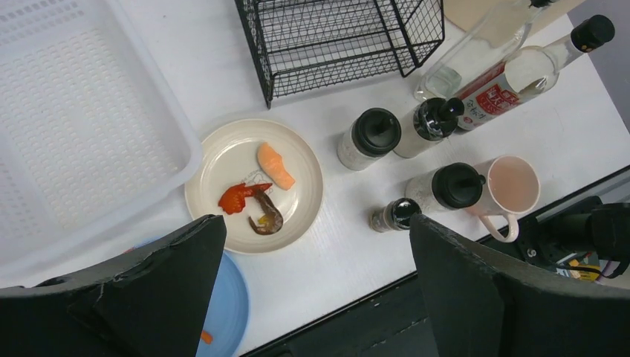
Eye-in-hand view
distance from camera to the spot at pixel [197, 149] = 0.384 m.
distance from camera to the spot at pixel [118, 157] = 0.462 m.
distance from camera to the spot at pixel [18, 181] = 0.431 m.
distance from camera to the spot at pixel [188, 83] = 0.499 m.
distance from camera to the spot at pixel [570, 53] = 0.345 m.
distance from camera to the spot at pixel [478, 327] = 0.085 m.
